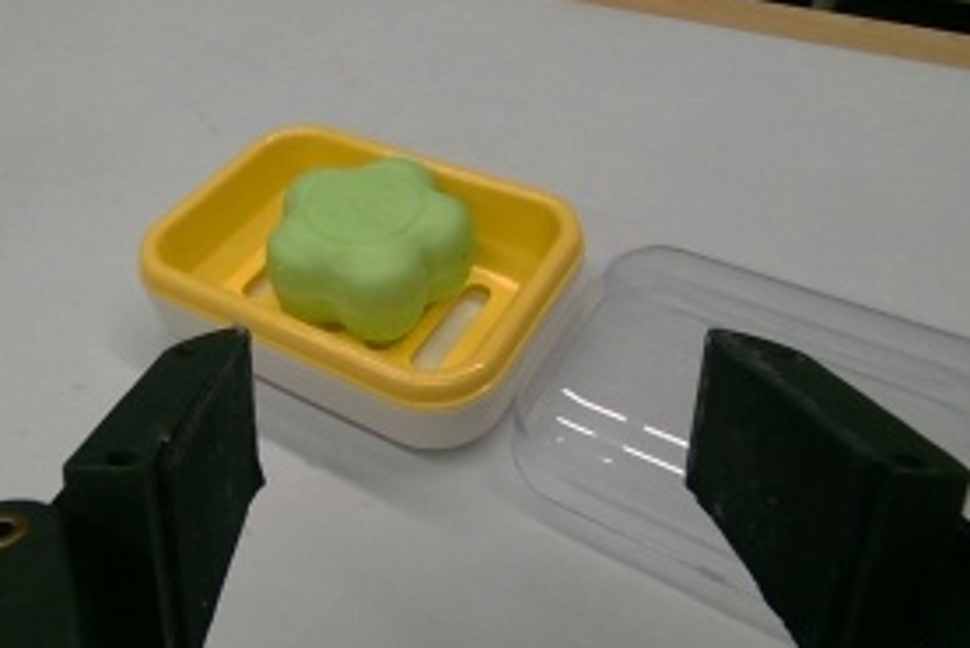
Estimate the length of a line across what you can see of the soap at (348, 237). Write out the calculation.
Physical span ≈ 6.3 cm
Opposite edges: (281, 212), (468, 281)
Apparent span = √((468 − 281)² + (281 − 212)²) = 199 px
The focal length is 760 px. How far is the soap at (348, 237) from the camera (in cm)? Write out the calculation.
Distance = focal length × physical span / apparent span = 760 × 6.3 / 199 = 24.1 cm
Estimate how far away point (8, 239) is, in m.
0.314
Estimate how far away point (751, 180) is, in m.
0.302
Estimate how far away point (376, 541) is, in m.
0.212
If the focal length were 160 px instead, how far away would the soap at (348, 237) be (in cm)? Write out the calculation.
Distance = focal length × physical span / apparent span = 160 × 6.3 / 199 = 5.1 cm
